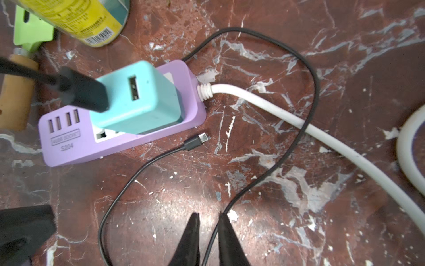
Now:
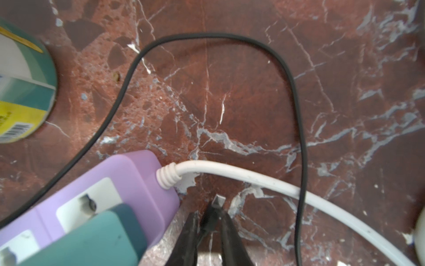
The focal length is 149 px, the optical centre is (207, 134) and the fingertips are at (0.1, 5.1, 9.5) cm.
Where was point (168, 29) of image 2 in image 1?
out of view
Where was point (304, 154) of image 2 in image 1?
[303, 61]
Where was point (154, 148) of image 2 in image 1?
[188, 53]
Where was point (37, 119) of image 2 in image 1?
[116, 29]
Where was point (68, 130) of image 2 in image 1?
[133, 40]
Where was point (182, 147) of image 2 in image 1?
[209, 53]
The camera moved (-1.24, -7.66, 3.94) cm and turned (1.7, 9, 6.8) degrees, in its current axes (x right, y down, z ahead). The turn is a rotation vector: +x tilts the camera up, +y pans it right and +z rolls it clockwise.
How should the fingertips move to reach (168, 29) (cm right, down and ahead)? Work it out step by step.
Same point in image 1: out of view, so can't triangulate
Depth ≈ 11.2 cm
Right of the camera ≈ -2.9 cm
Down from the camera ≈ -7.3 cm
From the fingertips = (right, down, depth) - fingertips = (-2.9, -7.3, 11.2) - (0.1, 5.1, 9.5) = (-3.0, -12.4, 1.7) cm
Is that point where the fingertips would close? no
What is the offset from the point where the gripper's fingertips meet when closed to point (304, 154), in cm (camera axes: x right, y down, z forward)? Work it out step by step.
Same point in image 1: (303, 61)
Lens distortion: small, but non-square pixels can throw off triangulation
Depth ≈ 10.4 cm
Right of the camera = (x - centre x) · depth / focal length = (304 - 207) · 10.4 / 149 = 6.8 cm
Down from the camera = (y - centre y) · depth / focal length = (154 - 134) · 10.4 / 149 = 1.4 cm
From the fingertips = (right, down, depth) - fingertips = (6.8, 1.4, 10.4) - (0.1, 5.1, 9.5) = (6.7, -3.7, 0.9) cm
Is that point where the fingertips would close? no
